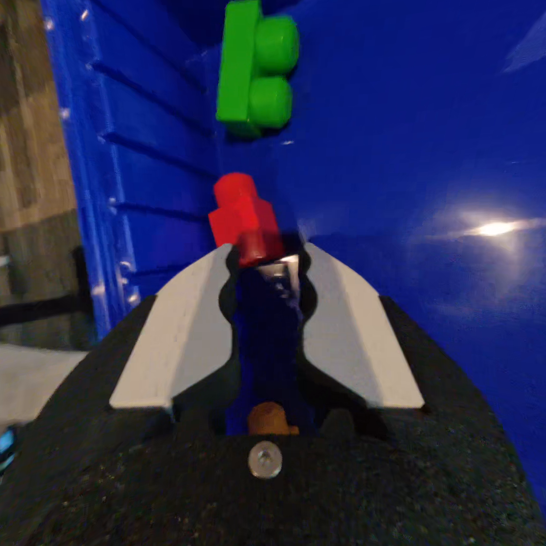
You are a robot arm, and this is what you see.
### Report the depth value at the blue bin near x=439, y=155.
Its depth is about 154 millimeters.

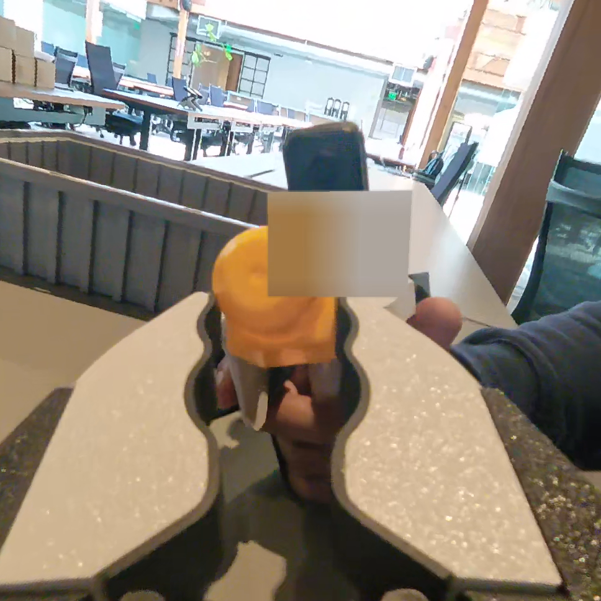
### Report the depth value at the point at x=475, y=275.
Its depth is about 937 millimeters.

